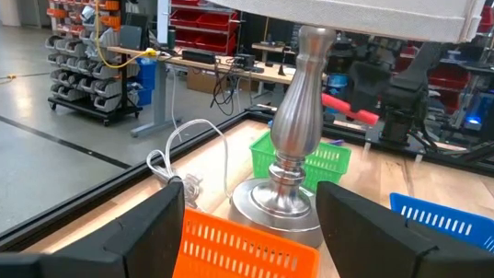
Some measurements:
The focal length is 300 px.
> Ignoring the half of the frame that the lamp at (414,8) is missing from, which half remains to look at, left or right?
[A] right
[B] left
[A] right
> Is the lamp at (414,8) inside a full-height crop that spans from the image's left edge to the gripper?
[A] no
[B] yes
[A] no
